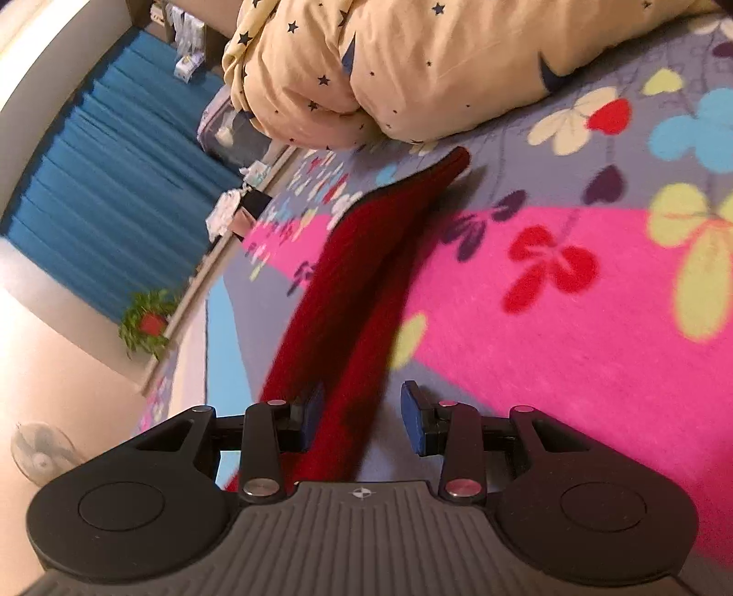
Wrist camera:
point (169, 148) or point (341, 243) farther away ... Point (169, 148)
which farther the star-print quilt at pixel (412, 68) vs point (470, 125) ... Point (470, 125)
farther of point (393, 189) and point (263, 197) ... Point (263, 197)
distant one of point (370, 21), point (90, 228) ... Point (90, 228)
